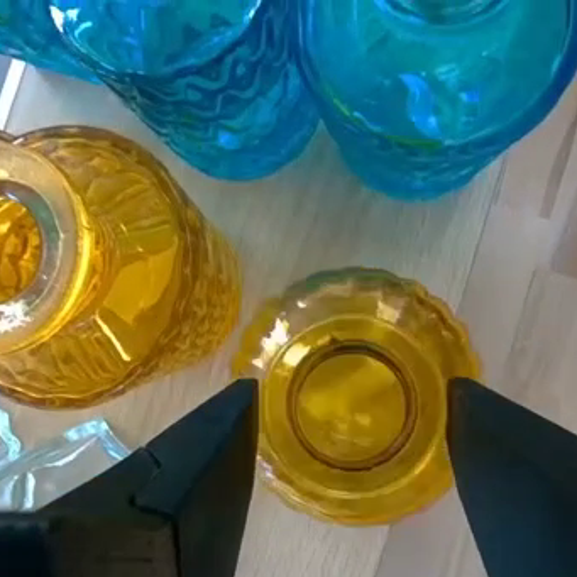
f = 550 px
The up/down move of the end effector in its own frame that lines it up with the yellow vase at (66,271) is 0.025 metres up.
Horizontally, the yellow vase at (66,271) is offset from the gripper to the left.
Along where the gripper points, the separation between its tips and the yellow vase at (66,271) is 0.008 metres.
